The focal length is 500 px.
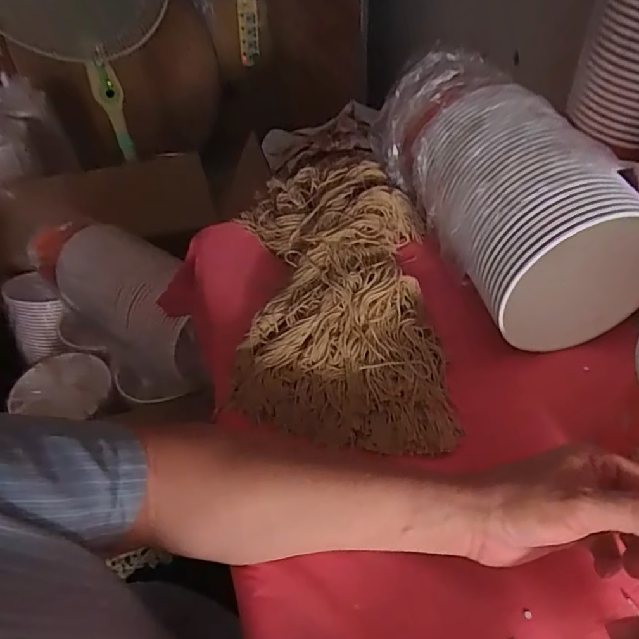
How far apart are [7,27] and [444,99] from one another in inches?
50.46

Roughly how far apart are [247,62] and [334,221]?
1.85m

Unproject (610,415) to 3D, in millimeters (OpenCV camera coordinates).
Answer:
(282, 93, 459)

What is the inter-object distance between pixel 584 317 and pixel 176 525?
0.43 metres

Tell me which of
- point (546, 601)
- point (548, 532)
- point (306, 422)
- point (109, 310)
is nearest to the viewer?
point (548, 532)

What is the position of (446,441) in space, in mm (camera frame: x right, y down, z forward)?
(113, 108, 430)

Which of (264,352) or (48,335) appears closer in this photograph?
(264,352)

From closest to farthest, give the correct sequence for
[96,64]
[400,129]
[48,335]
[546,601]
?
[546,601]
[400,129]
[48,335]
[96,64]

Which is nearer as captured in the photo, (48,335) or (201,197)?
(48,335)

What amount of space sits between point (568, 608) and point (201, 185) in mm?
1271

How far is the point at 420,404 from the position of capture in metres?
0.44

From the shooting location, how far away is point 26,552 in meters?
0.28

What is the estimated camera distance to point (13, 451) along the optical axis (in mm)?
287

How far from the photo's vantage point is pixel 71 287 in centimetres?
90.1

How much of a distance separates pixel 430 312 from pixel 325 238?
0.15 meters

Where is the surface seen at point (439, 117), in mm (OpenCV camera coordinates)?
(136, -223, 572)

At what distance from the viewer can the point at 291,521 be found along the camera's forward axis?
0.35 meters

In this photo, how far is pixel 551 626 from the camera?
0.33 m

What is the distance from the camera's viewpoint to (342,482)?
34.6cm

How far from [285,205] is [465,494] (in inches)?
16.91

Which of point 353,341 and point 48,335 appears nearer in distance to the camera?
point 353,341

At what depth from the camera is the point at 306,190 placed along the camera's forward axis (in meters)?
0.65

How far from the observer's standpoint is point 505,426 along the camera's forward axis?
1.584ft
